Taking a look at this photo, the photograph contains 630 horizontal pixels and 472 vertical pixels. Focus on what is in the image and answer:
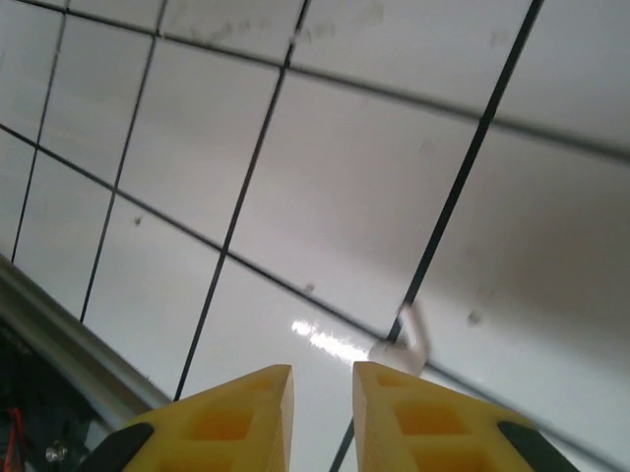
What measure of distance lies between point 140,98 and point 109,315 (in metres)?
0.142

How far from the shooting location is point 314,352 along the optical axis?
186 millimetres

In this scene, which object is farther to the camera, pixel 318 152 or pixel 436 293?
pixel 318 152

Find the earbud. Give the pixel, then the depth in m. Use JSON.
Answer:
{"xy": [409, 339], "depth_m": 0.164}

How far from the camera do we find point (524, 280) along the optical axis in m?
0.144

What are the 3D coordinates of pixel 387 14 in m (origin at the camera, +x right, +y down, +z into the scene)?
(0.032, -0.098, 0.167)

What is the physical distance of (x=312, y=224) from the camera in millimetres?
185

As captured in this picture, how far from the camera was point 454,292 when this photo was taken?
0.510 ft

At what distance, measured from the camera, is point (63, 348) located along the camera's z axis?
28.2 cm

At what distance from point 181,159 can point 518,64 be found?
17.4cm

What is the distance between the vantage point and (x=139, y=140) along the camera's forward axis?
242mm

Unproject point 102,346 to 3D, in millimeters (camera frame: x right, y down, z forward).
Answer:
(-143, 72, 261)

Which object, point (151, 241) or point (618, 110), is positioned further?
point (151, 241)

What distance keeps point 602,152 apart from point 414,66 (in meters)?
0.077

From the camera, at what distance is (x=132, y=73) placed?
0.244 m

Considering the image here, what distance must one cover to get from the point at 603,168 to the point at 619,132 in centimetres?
1.3

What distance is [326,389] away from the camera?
183 mm

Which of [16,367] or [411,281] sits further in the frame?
[16,367]
